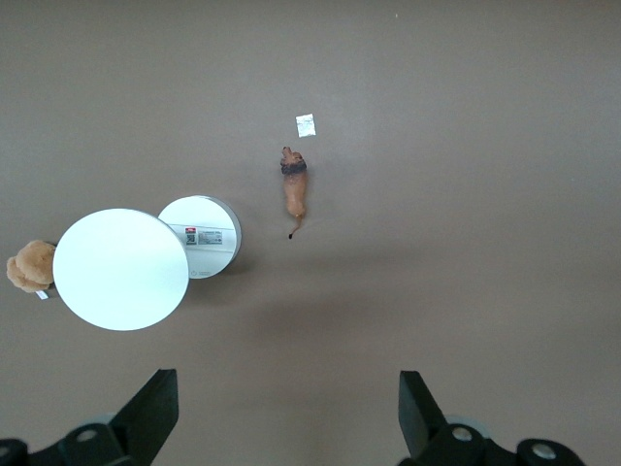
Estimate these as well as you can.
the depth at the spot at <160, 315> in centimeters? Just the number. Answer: 35.8
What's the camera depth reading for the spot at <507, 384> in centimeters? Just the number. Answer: 60.4
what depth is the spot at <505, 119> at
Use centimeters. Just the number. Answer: 54.2
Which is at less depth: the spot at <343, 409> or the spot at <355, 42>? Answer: spot at <355, 42>
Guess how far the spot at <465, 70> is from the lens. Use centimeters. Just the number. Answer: 53.1
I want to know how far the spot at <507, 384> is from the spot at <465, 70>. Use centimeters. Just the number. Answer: 49.2
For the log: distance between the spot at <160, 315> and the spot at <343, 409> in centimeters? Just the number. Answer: 37.8
